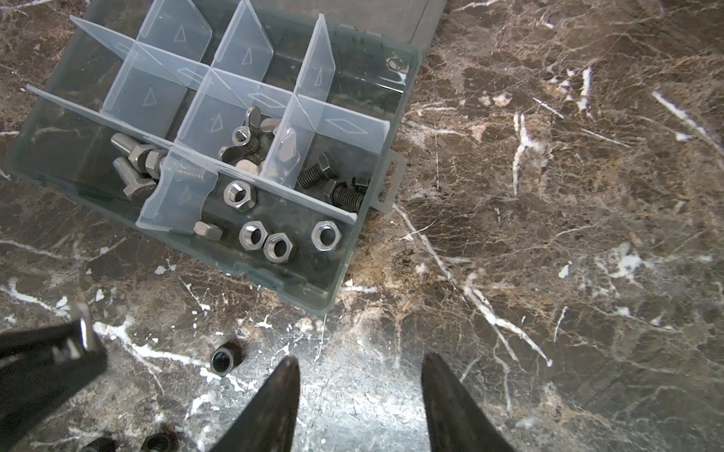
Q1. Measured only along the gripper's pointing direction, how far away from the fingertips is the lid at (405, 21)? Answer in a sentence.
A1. Moving straight along its axis, the tool tip reaches the level of the lid at (405, 21) after 24.5 cm.

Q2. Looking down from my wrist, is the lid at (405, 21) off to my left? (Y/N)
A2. N.

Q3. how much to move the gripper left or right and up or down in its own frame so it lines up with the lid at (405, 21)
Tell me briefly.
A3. Move the gripper 4.7 cm right and 14.2 cm up.

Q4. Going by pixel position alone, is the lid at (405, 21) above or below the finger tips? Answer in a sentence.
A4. In the image, the lid at (405, 21) is above the finger tips.

